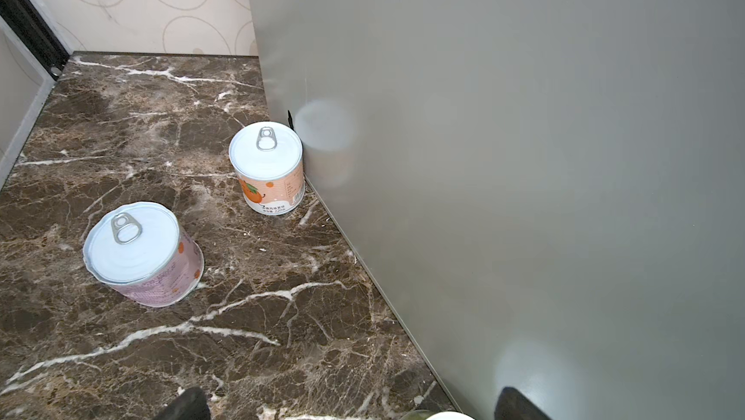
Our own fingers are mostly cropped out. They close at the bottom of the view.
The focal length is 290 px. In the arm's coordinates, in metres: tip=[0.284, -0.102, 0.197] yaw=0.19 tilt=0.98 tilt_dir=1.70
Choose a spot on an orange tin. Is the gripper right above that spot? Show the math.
Orange tin: at (267, 165)
Where the gripper would land: (326, 415)
Offset right in the picture ≈ -0.071 m
Offset up in the picture ≈ 0.208 m
Picture right, in the arm's axes = (cos(yaw), sin(yaw)) = (cos(0.19), sin(0.19)) = (0.982, 0.189)
Picture up, in the arm's axes = (-sin(yaw), cos(yaw)) = (-0.189, 0.982)
Move = offset right × picture right + offset up × picture up = -0.071 × (0.982, 0.189) + 0.208 × (-0.189, 0.982) = (-0.109, 0.191) m
Target = tip + move = (0.284, -0.102) + (-0.109, 0.191) = (0.175, 0.089) m
Distance to move = √((-0.109)² + 0.191²) = 0.220 m
Lined up (within 0.02 m)? 0.220 ≥ 0.02, so no
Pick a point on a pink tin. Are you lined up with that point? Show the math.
Pink tin: at (144, 251)
Where the gripper would land: (326, 415)
Offset right in the picture ≈ -0.162 m
Offset up in the picture ≈ 0.115 m
Picture right, in the arm's axes = (cos(yaw), sin(yaw)) = (cos(0.19), sin(0.19)) = (0.982, 0.189)
Picture up, in the arm's axes = (-sin(yaw), cos(yaw)) = (-0.189, 0.982)
Move = offset right × picture right + offset up × picture up = -0.162 × (0.982, 0.189) + 0.115 × (-0.189, 0.982) = (-0.181, 0.082) m
Target = tip + move = (0.284, -0.102) + (-0.181, 0.082) = (0.103, -0.020) m
Distance to move = √((-0.181)² + 0.082²) = 0.199 m
Lined up (within 0.02 m)? 0.199 ≥ 0.02, so no
